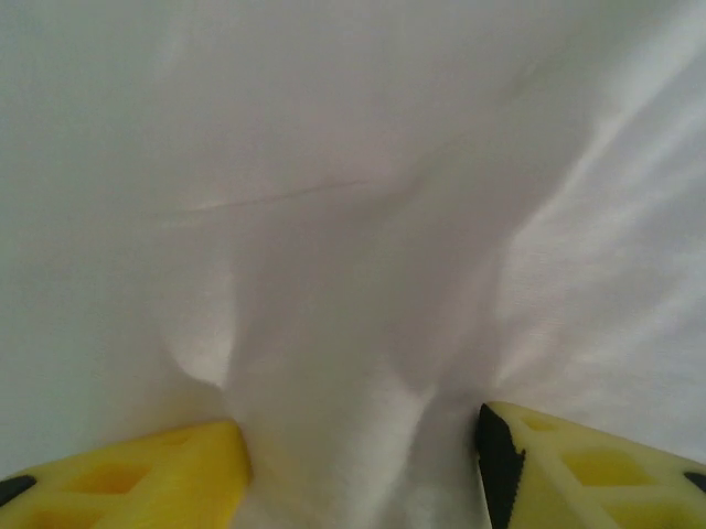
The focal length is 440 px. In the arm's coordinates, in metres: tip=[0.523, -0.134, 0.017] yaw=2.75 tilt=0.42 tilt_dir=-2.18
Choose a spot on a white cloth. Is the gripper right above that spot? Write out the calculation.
White cloth: at (353, 331)
Where the gripper would land: (353, 426)
Gap right in the picture ≈ 0.000 m
Gap up in the picture ≈ 0.022 m
Picture right, in the arm's axes = (cos(yaw), sin(yaw)) = (cos(2.75), sin(2.75)) = (-0.924, 0.382)
Picture up, in the arm's axes = (-sin(yaw), cos(yaw)) = (-0.382, -0.924)
Move = gap right * picture right + gap up * picture up = 0.000 * (-0.924, 0.382) + 0.022 * (-0.382, -0.924) = (-0.008, -0.020) m
New position = tip + move = (0.523, -0.134) + (-0.008, -0.020) = (0.515, -0.154) m
Distance to move = sqrt((-0.008)^2 + (-0.020)^2) = 0.022 m
Lined up (within 0.02 m)? 0.022 >= 0.02, so no
